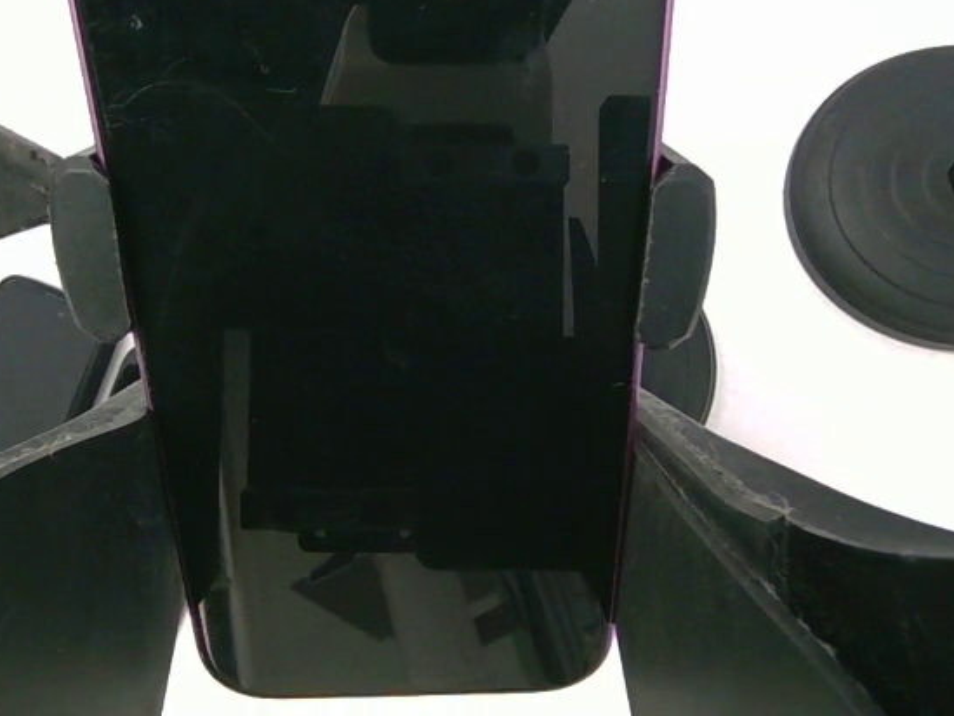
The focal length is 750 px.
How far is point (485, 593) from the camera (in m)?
0.12
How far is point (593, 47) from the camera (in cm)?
8.9
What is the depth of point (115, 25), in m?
0.09
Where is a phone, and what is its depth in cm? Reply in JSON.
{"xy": [374, 46], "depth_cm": 8.9}
